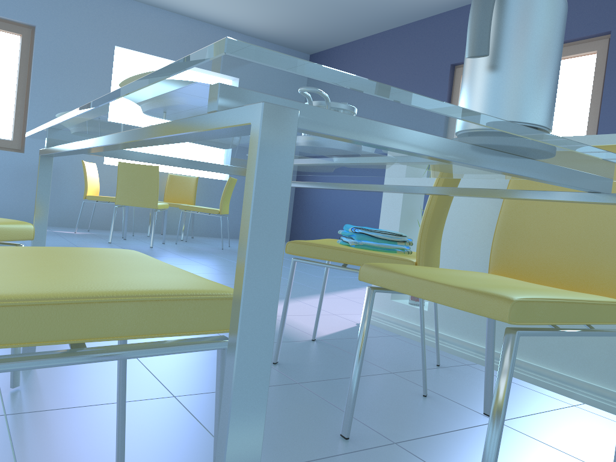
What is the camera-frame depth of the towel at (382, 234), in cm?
169.5
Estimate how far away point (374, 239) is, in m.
1.685
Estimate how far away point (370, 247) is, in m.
1.691
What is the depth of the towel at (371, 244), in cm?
169.8
